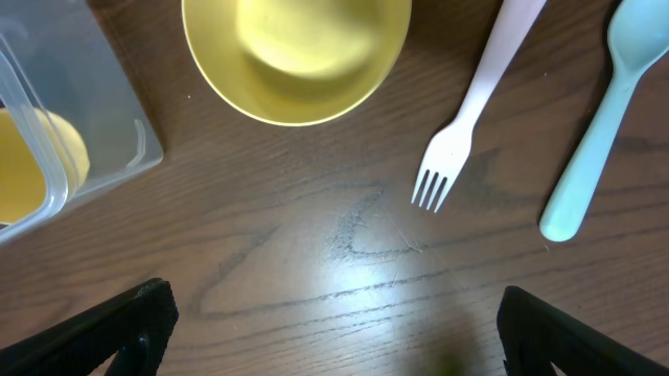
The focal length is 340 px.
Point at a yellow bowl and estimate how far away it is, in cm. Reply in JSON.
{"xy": [296, 56], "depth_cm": 21.8}
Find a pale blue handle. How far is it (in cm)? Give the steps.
Location: (566, 209)
Opposite edges: (552, 239), (628, 77)
Size in pixels = √((628 - 552)² + (239 - 77)²) = 179 px
Physical size ≈ 10.2 cm
Distance = focal length × physical size / size in pixels = 340 × 10.2 / 179 = 19.4 cm
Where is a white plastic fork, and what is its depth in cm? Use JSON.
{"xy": [450, 147], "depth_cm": 21.4}
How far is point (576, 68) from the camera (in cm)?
19.7
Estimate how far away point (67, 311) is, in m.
0.30
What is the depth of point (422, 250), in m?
0.24
